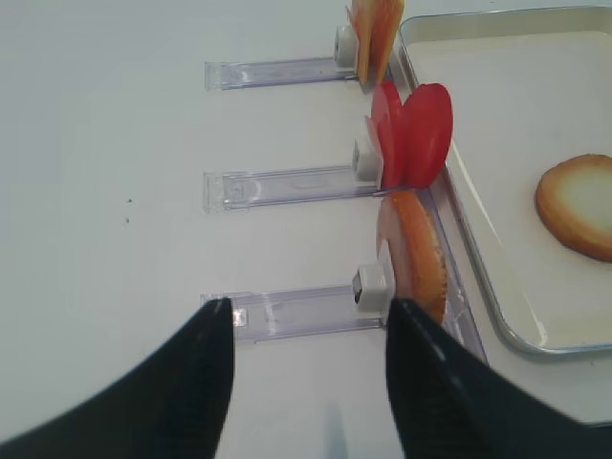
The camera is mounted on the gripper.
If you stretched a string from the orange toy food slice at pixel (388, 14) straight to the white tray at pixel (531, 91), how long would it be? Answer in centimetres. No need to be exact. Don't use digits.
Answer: Seventeen centimetres
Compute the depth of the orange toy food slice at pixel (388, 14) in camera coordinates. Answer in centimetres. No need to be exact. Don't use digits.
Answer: Forty-one centimetres
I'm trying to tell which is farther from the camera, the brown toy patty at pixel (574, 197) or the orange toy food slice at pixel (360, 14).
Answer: The orange toy food slice
